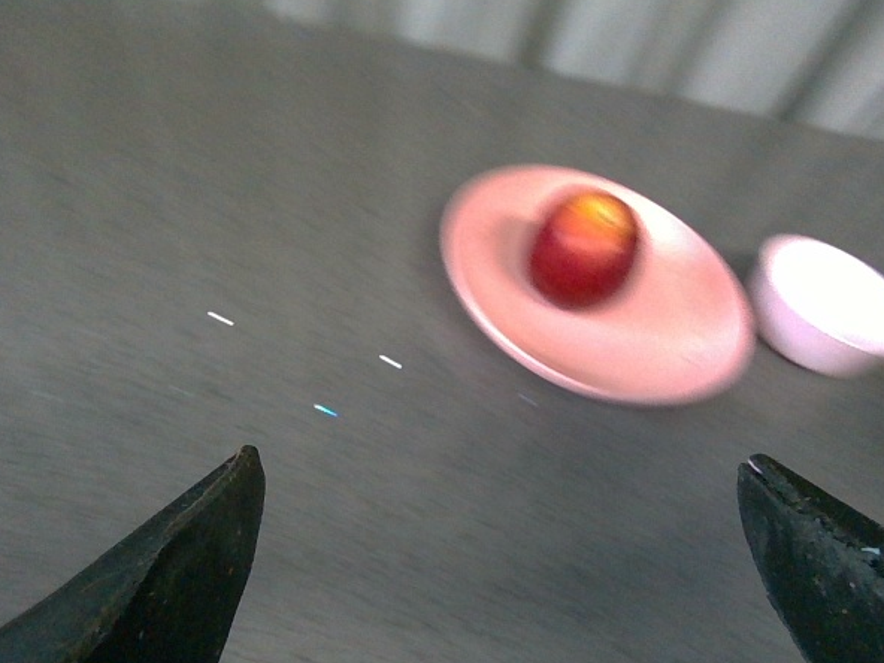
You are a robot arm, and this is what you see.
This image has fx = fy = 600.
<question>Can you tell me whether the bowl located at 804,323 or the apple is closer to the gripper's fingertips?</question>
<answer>apple</answer>
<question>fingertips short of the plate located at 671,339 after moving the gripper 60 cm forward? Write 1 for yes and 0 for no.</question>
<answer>0</answer>
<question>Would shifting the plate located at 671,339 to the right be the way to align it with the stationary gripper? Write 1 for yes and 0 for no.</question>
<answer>0</answer>
